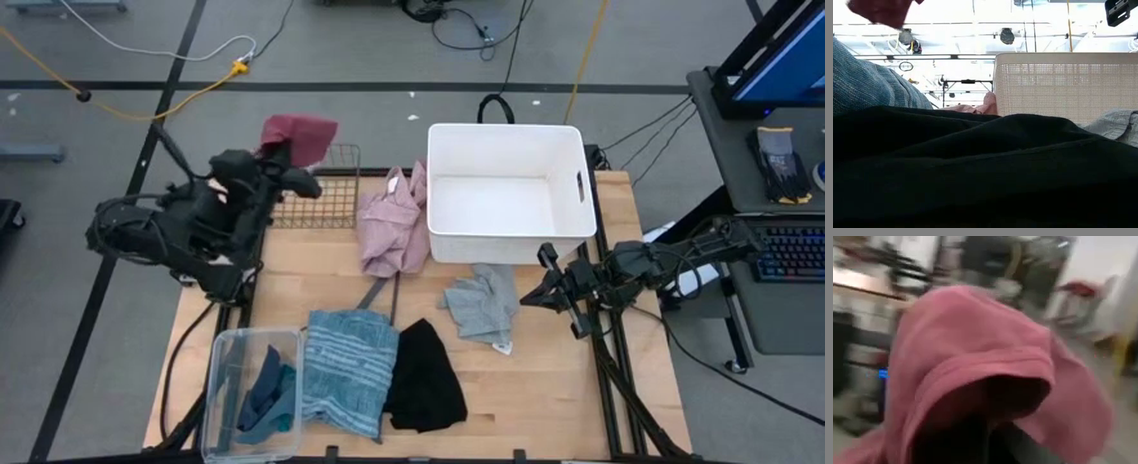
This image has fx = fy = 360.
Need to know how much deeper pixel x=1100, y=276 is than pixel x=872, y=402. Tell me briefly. About 2.18 meters further away.
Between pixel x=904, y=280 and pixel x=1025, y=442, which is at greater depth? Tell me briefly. I think pixel x=904, y=280.
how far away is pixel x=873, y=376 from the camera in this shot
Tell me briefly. About 2.26 meters from the camera.
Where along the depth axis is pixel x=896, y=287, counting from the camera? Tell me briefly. I'd say 2.16 meters.
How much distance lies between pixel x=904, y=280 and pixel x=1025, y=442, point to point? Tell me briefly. Close to 2.23 meters.
